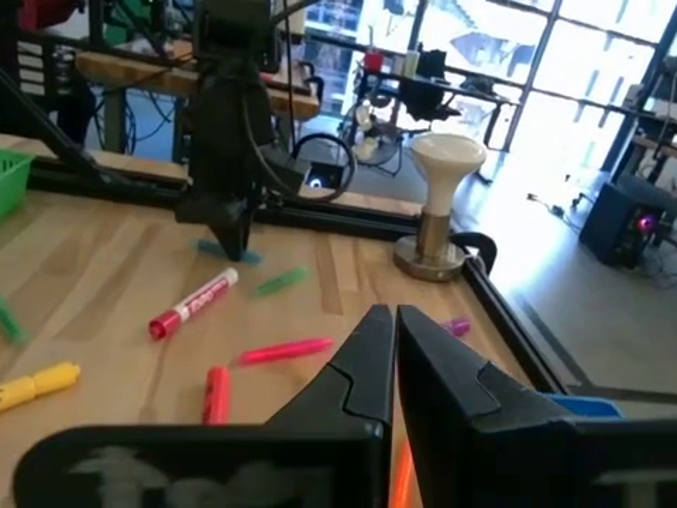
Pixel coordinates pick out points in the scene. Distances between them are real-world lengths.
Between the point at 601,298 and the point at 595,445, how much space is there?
9.689 ft

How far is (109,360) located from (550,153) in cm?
468.1

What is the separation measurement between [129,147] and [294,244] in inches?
51.28

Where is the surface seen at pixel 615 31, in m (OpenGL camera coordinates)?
(2.453, 1.965, -3.897)

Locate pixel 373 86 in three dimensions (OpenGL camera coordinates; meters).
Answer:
(0.281, 1.340, -3.655)

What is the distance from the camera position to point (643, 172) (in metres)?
3.362

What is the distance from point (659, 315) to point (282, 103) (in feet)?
7.823

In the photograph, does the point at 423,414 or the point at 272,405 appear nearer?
the point at 423,414

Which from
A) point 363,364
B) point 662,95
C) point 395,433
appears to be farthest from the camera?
point 662,95

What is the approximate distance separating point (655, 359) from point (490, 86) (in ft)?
9.113

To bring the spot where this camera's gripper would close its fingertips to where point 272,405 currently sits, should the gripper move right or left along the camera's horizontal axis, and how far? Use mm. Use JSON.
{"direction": "left", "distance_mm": 66}

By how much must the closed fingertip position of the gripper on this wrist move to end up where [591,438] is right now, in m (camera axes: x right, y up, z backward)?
(0.005, 0.003, 0.073)

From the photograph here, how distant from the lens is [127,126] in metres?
1.617

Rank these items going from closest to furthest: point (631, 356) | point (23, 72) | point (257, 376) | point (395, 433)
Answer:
point (395, 433)
point (257, 376)
point (23, 72)
point (631, 356)

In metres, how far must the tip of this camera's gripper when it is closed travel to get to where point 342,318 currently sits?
0.382

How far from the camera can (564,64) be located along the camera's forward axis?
158.61 inches

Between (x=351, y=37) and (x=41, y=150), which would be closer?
(x=41, y=150)

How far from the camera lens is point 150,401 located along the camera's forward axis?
34.5 cm

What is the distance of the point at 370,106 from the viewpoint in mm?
3629

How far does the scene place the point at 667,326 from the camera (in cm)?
241.5

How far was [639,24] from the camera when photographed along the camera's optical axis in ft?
12.613

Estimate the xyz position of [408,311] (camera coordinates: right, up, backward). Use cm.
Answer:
(1.5, -1.2, -10.0)

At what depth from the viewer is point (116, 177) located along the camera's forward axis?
622 mm

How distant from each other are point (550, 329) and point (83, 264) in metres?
2.144

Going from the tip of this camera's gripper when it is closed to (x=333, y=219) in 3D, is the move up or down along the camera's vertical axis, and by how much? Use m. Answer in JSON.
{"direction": "up", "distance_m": 0.068}

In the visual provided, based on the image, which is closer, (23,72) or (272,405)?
(272,405)

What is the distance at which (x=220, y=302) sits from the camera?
1.540ft
